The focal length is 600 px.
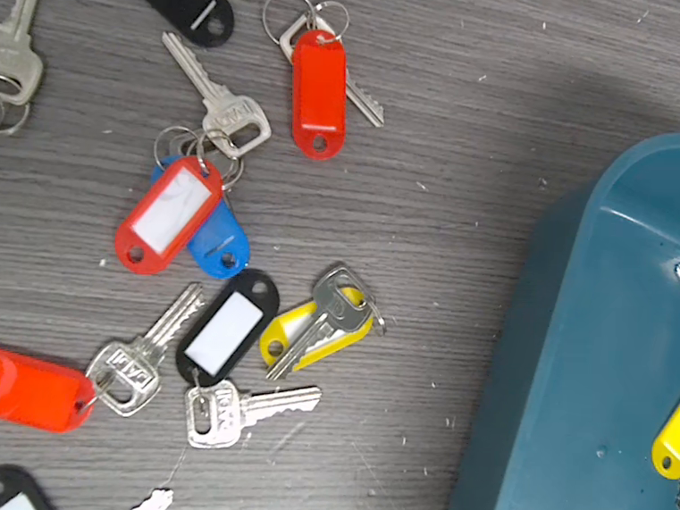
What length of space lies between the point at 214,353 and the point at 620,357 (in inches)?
7.45

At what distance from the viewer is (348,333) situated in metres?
0.25

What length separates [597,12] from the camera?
11.49 inches

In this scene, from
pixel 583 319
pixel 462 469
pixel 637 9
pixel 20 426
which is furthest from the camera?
pixel 637 9

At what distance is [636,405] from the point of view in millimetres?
277

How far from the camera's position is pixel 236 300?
0.24 metres

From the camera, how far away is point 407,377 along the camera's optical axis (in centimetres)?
25.9

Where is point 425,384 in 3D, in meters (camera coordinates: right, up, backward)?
(0.039, -0.054, -0.261)

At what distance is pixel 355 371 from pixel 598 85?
0.584 ft

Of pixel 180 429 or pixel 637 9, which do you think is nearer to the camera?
pixel 180 429

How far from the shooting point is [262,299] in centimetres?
24.7

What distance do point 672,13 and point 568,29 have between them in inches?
2.56

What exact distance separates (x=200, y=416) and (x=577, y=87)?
223mm

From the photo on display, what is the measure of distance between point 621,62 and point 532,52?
51 millimetres

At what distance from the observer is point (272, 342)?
0.25 metres

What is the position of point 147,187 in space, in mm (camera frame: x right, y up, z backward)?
(-73, 24, -245)

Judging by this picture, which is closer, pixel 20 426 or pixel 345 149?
pixel 20 426

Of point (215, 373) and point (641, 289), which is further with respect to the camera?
point (641, 289)

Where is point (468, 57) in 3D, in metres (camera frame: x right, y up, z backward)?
(0.061, 0.085, -0.276)

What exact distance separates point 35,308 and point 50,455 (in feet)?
0.17

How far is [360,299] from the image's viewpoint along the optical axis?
0.26m

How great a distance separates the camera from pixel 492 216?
27.3 cm

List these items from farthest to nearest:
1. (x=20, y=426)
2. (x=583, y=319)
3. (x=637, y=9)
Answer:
(x=637, y=9) > (x=583, y=319) > (x=20, y=426)
